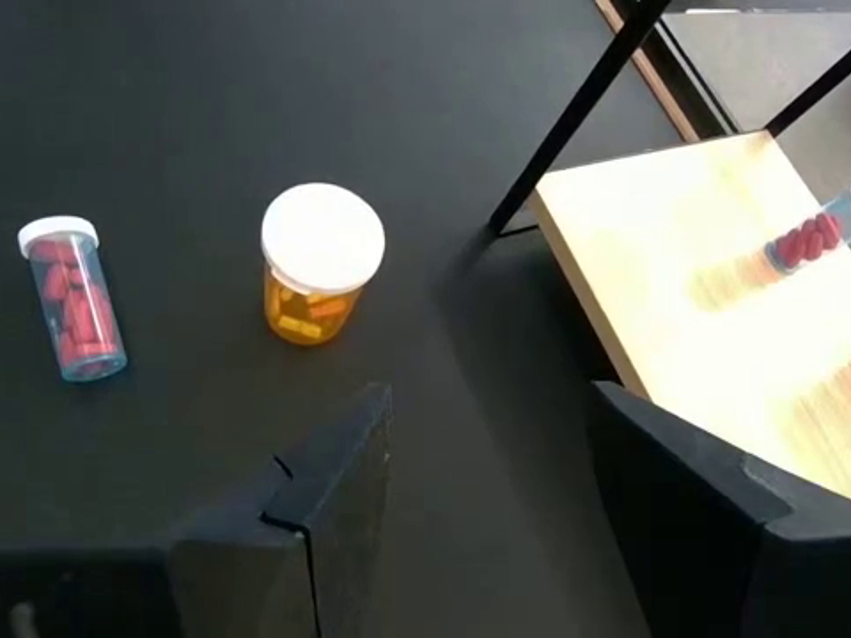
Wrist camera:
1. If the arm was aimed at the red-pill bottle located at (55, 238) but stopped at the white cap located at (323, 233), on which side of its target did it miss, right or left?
right
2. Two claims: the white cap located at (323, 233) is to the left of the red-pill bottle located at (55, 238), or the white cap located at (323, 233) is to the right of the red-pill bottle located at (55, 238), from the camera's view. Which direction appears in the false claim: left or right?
left
